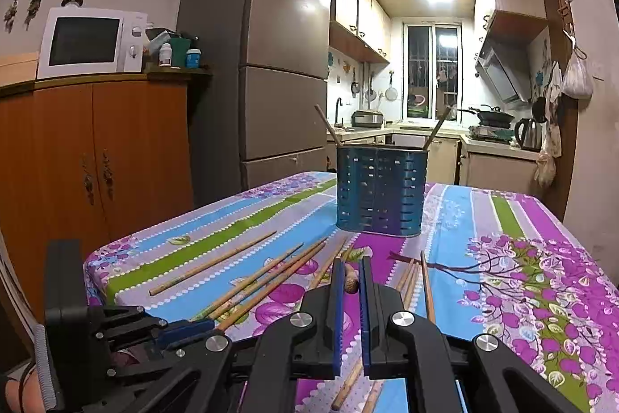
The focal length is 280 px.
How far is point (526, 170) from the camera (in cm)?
140.2
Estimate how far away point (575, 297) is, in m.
0.234
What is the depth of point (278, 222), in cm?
49.3
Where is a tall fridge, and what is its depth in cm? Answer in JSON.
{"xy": [257, 10], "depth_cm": 82.2}
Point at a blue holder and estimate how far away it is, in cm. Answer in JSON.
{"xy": [381, 181], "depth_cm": 43.1}
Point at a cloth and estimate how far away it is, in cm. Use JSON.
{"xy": [540, 294], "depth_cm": 25.6}
